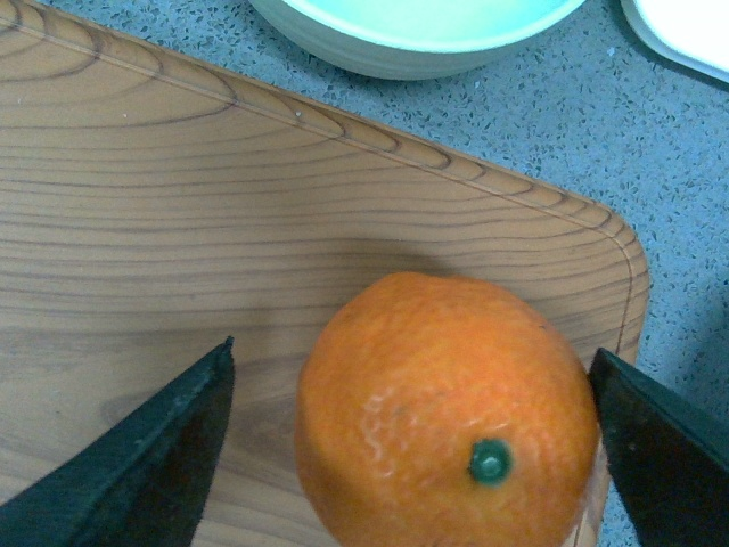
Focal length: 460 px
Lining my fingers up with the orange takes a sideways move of 0.004 metres to the right.
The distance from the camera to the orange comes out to 0.081 metres.
